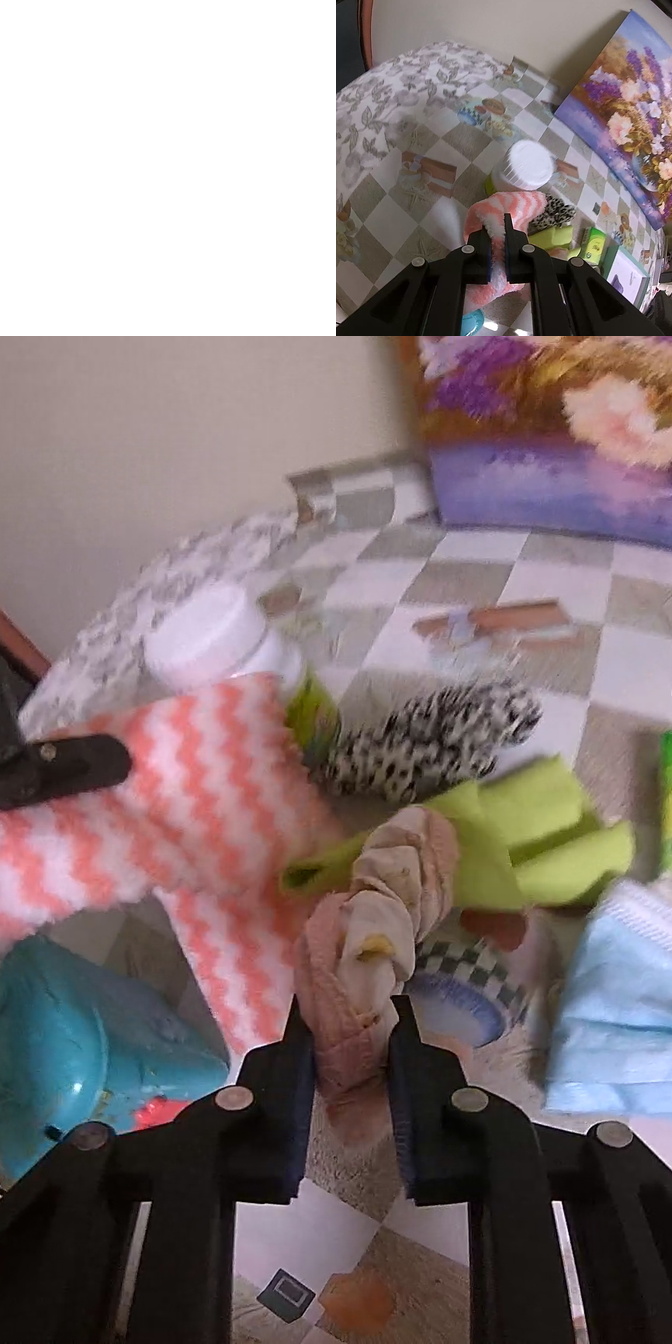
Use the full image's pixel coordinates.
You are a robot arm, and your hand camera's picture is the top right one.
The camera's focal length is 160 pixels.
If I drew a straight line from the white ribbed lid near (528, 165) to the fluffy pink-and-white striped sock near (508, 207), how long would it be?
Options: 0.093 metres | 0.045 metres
0.045 metres
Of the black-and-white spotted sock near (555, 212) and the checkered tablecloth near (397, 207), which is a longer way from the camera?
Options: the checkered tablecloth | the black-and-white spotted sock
the black-and-white spotted sock
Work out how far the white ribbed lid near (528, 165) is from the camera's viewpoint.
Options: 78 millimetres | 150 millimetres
150 millimetres
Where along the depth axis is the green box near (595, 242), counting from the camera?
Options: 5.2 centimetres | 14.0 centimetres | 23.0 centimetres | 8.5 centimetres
23.0 centimetres
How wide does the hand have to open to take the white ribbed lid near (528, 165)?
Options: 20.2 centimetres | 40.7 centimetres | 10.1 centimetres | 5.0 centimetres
5.0 centimetres
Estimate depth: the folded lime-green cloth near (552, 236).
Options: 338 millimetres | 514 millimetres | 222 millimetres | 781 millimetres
222 millimetres
